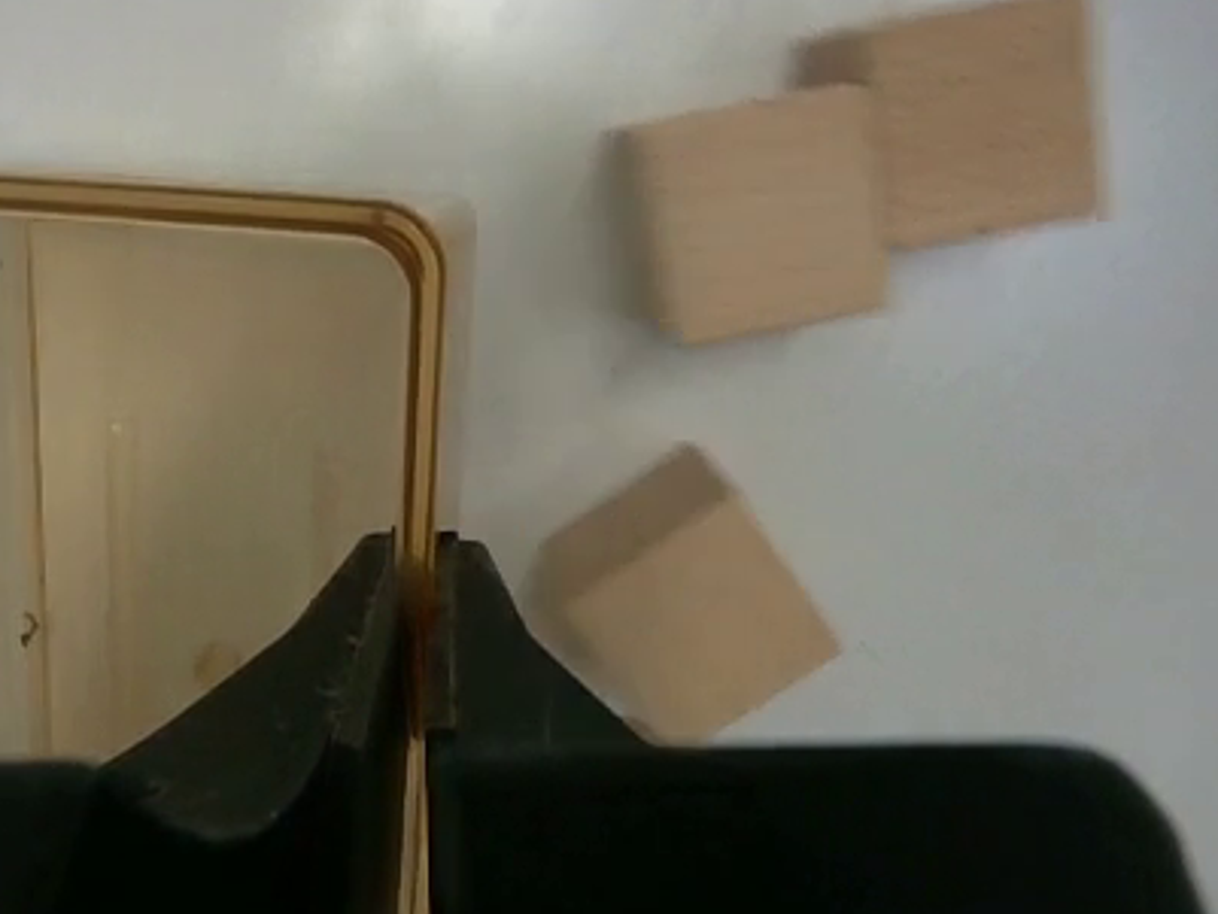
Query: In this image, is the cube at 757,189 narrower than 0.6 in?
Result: nope
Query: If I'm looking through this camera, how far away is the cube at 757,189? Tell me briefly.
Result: 6.0 in.
